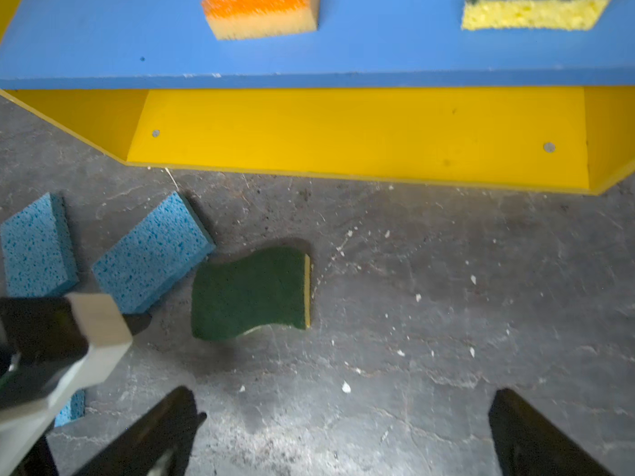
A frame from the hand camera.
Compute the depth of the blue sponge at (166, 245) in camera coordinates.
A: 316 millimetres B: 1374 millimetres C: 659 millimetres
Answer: A
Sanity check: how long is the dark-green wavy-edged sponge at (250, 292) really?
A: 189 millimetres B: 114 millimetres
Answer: B
